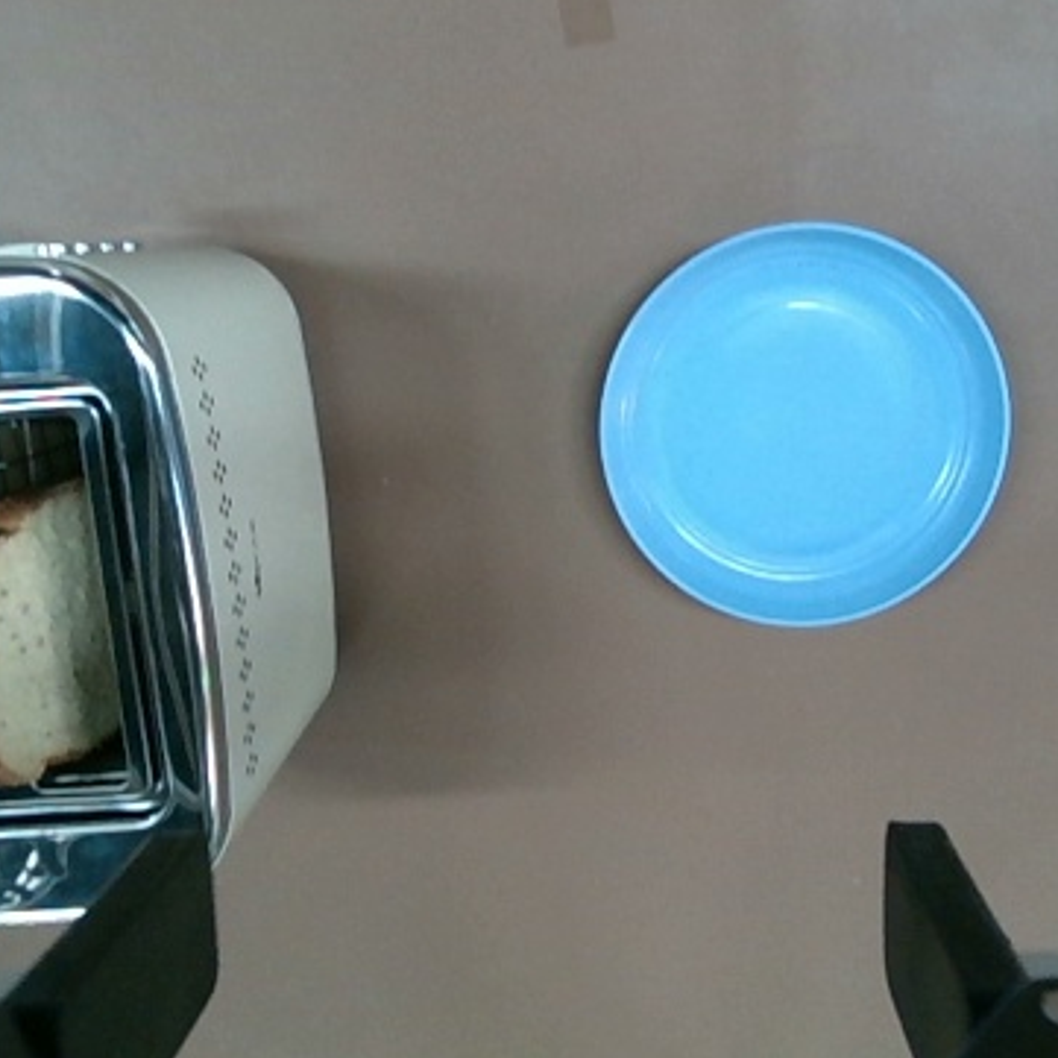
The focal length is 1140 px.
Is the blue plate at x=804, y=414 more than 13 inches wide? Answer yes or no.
No.
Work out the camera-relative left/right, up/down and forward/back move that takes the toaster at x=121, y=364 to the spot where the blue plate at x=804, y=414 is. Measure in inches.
Right 10.3 inches, down 0.6 inches, forward 7.1 inches.
